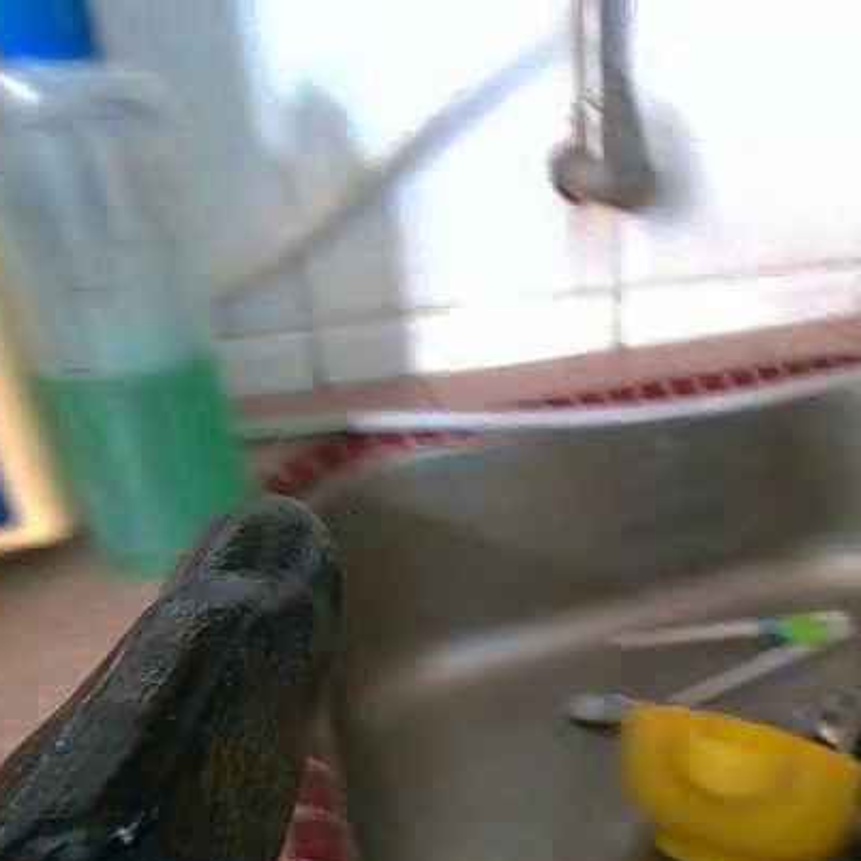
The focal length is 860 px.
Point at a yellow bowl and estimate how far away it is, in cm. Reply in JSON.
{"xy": [750, 802], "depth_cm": 34.1}
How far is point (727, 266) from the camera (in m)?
0.554
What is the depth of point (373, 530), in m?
0.429
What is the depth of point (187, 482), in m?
0.309
